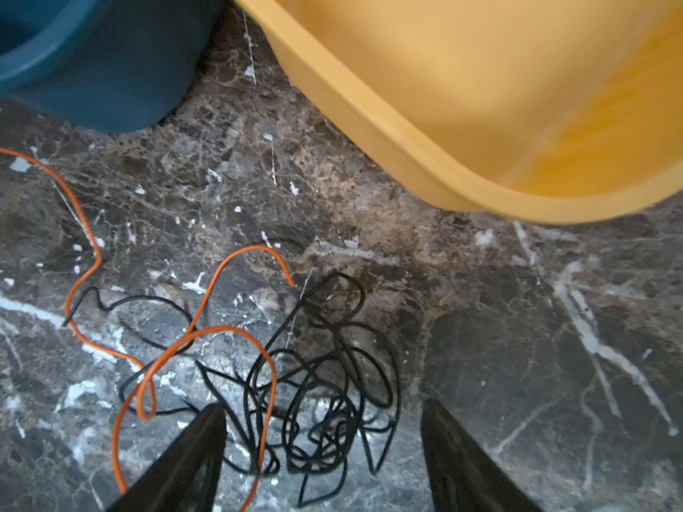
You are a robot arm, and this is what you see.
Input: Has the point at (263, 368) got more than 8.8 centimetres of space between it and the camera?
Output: Yep.
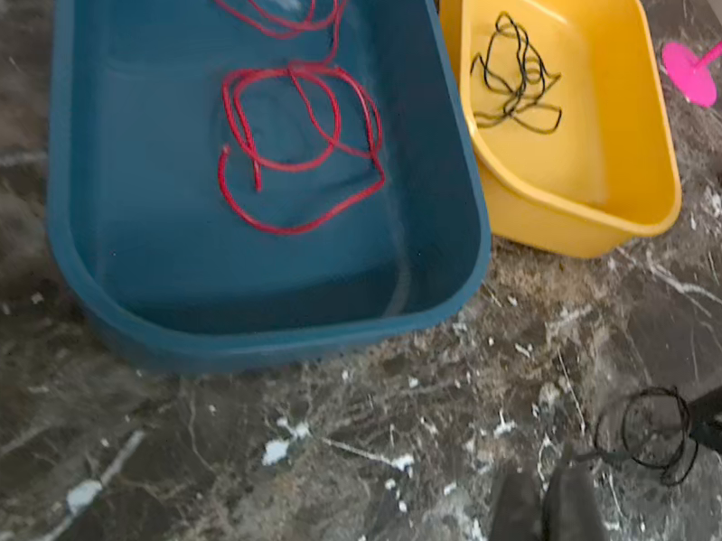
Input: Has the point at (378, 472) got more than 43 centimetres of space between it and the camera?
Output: Nope.
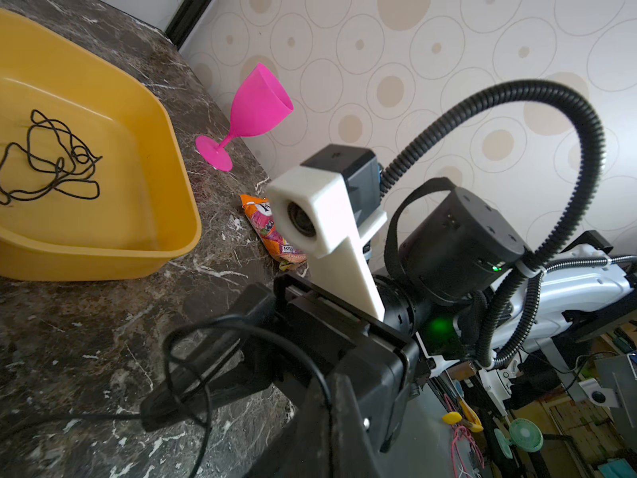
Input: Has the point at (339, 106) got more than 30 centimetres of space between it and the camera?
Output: Yep.
